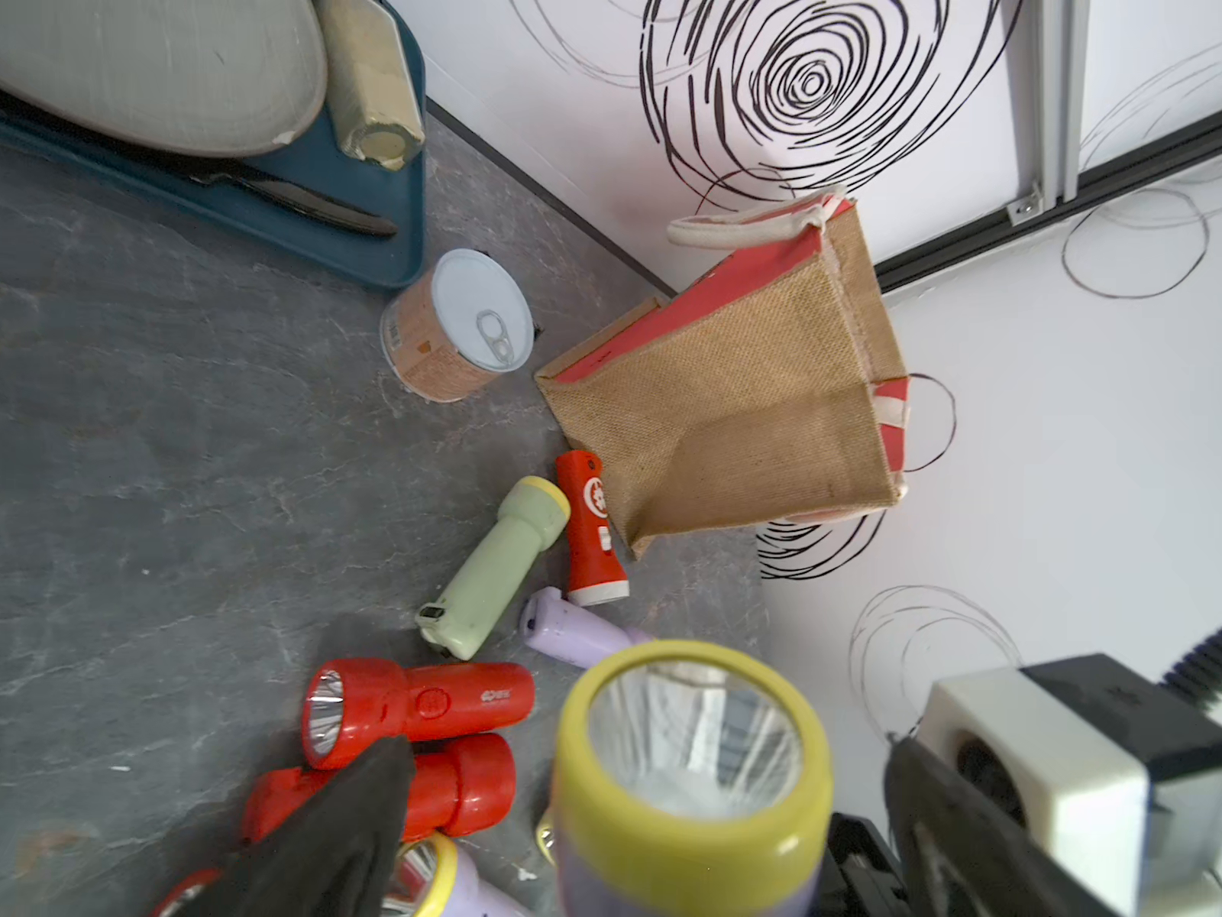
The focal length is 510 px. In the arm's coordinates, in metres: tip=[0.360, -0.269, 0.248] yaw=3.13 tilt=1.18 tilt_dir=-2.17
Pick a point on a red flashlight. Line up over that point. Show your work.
Red flashlight: at (369, 698)
Where the gripper would land: (214, 723)
Gap right in the image ≈ 0.045 m
Gap up in the image ≈ 0.010 m
Image right, in the arm's axes = (cos(yaw), sin(yaw)) = (cos(3.13), sin(3.13)) = (-1.000, 0.012)
Image up, in the arm's axes = (-sin(yaw), cos(yaw)) = (-0.012, -1.000)
Move = gap right × image right + gap up × image up = 0.045 × (-1.000, 0.012) + 0.010 × (-0.012, -1.000) = (-0.045, -0.009) m
New position = tip + move = (0.360, -0.269) + (-0.045, -0.009) = (0.315, -0.278) m
Length of the move = √((-0.045)² + (-0.009)²) = 0.046 m
Lined up before moving (within 0.02 m)? 0.046 ≥ 0.02, so no
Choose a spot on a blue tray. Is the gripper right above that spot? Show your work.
Blue tray: at (384, 262)
Where the gripper would land: (214, 723)
Gap right in the image ≈ 0.020 m
Gap up in the image ≈ 0.257 m
Image right, in the arm's axes = (cos(yaw), sin(yaw)) = (cos(3.13), sin(3.13)) = (-1.000, 0.012)
Image up, in the arm's axes = (-sin(yaw), cos(yaw)) = (-0.012, -1.000)
Move = gap right × image right + gap up × image up = 0.020 × (-1.000, 0.012) + 0.257 × (-0.012, -1.000) = (-0.023, -0.257) m
New position = tip + move = (0.360, -0.269) + (-0.023, -0.257) = (0.337, -0.526) m
Length of the move = √((-0.023)² + (-0.257)²) = 0.258 m
Lined up (within 0.02 m)? 0.258 ≥ 0.02, so no
